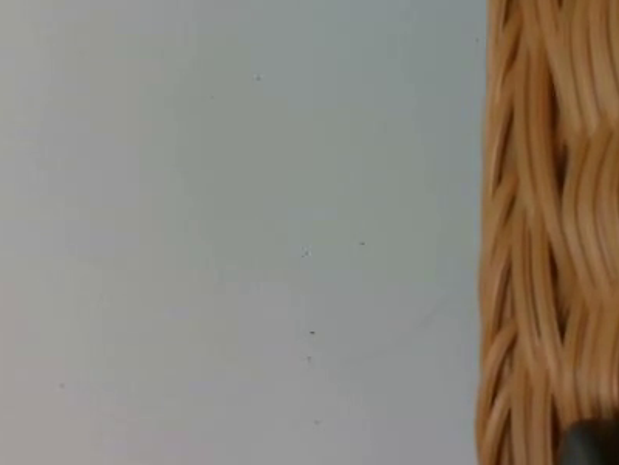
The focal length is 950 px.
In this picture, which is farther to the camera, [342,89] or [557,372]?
[342,89]

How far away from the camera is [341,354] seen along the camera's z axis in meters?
0.301

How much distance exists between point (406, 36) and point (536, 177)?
19.9cm

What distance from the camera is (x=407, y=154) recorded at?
0.314 meters

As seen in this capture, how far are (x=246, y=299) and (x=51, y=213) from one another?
6.3cm

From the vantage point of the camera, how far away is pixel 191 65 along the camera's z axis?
0.944 feet

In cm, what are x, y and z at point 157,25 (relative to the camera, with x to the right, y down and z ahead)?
(-4.6, -6.2, 28.5)

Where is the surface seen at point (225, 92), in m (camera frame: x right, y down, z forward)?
(-0.026, -0.043, 0.291)

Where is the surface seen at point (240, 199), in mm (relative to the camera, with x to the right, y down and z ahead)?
(-21, -10, 292)

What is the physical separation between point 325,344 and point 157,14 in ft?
0.373

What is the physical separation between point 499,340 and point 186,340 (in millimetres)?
160

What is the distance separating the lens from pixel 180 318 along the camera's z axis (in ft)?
0.930

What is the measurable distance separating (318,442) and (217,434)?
3.2 centimetres

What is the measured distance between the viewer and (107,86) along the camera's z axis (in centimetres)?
27.9

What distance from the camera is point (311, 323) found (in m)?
0.298

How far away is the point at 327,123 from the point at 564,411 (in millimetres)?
194

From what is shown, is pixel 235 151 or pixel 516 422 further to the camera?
pixel 235 151

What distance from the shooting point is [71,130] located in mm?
275

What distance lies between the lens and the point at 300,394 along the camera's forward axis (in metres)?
0.296

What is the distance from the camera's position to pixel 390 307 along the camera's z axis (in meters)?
0.309

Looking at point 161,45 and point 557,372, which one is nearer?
point 557,372
